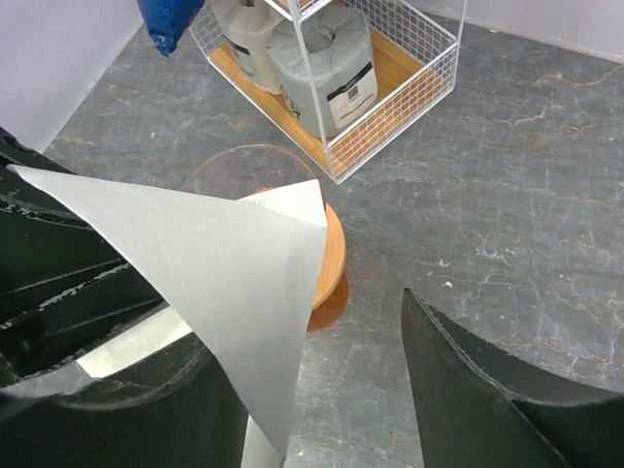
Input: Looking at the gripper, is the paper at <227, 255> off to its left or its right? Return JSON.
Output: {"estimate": "left"}
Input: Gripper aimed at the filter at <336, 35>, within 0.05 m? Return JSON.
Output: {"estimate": false}
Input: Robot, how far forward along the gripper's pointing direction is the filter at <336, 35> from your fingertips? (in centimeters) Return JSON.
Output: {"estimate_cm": 39.3}
